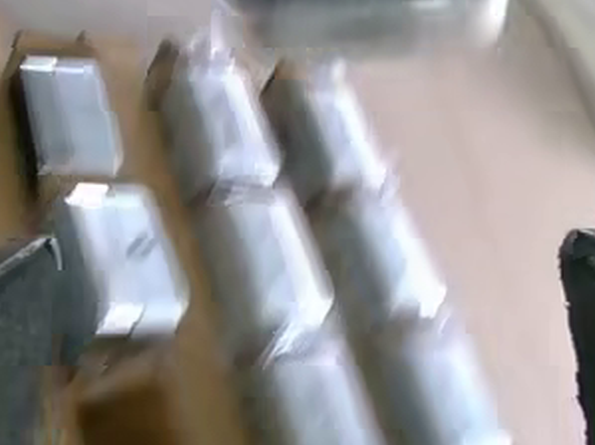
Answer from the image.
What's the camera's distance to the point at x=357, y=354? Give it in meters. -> 0.212 m
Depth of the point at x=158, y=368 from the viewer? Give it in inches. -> 7.2 in
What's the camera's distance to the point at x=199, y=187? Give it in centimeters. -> 21.8 cm
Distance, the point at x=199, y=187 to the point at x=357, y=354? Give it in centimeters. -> 6.2 cm
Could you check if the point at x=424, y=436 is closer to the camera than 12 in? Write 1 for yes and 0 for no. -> 1
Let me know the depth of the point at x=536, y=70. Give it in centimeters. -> 43.3 cm
